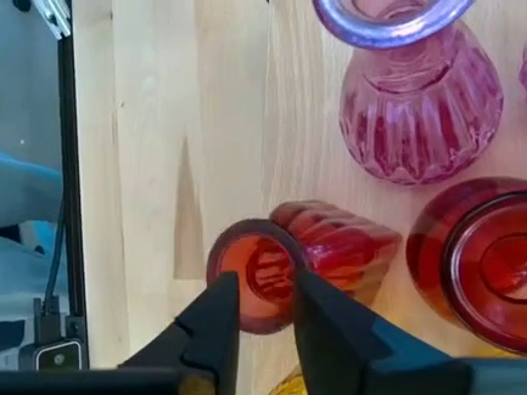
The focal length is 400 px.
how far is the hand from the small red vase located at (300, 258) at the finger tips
1.6 cm
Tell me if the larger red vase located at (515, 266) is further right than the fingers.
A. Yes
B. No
A
